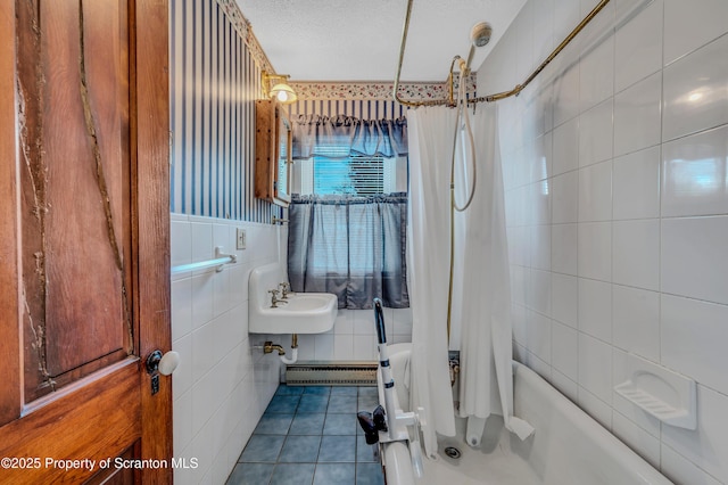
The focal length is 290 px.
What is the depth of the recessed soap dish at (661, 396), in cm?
79.6
